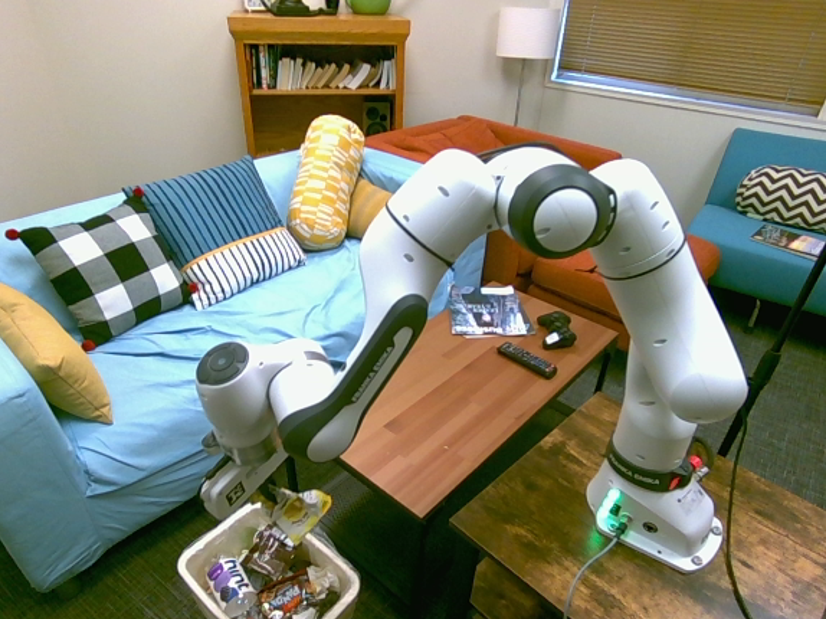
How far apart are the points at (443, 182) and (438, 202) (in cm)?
2.3
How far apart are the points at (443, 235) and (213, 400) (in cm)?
34.3
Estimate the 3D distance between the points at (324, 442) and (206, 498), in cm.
22.4
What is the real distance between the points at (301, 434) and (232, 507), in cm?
22.9
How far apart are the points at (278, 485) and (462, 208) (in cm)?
54.5
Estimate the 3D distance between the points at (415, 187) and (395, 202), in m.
0.031
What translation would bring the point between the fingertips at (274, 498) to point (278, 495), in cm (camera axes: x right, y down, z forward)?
1.0, -0.8, -1.3
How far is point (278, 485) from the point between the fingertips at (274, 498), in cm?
4.1
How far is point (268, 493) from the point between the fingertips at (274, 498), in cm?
4.9
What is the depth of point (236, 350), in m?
0.715
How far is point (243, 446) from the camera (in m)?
0.770
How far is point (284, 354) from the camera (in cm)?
74.3
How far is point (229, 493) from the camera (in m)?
0.814
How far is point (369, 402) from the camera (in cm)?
70.5
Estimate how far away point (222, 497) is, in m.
0.799
